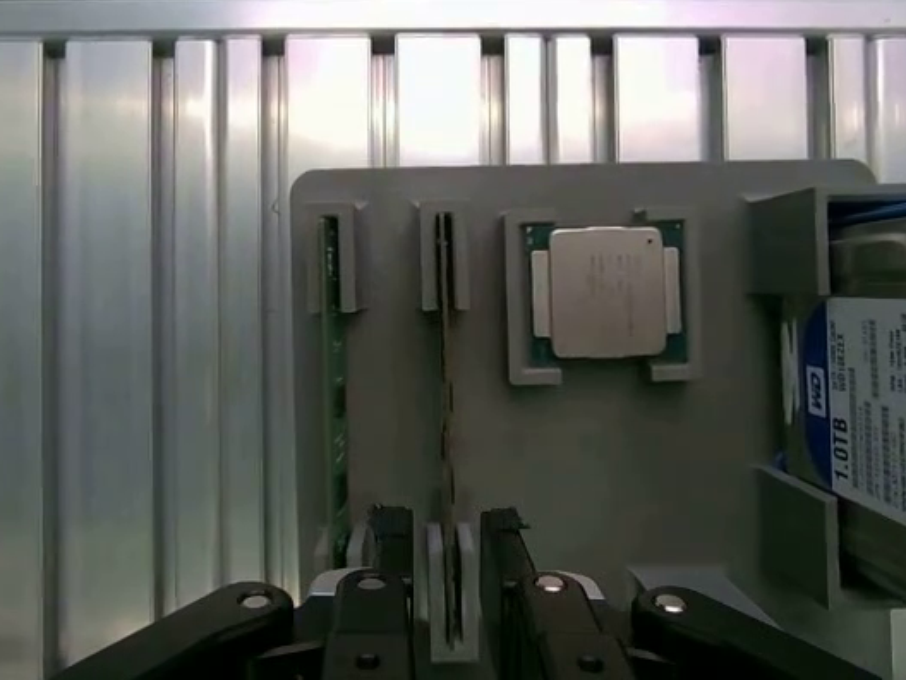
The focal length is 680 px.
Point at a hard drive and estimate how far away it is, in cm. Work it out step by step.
Pixel: (896, 421)
Opposite edges: (873, 215), (873, 582)
Size in the image = 582 - 215 = 367 px
Real size ≈ 10.3 cm
Distance = focal length · real size / size in the image = 680 · 10.3 / 367 = 19.1 cm
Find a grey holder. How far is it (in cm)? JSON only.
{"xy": [622, 457], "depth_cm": 23.4}
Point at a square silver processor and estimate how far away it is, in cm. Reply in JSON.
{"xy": [608, 289], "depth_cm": 22.2}
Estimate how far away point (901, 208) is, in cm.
18.2
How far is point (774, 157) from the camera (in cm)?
24.4
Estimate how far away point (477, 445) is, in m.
0.233
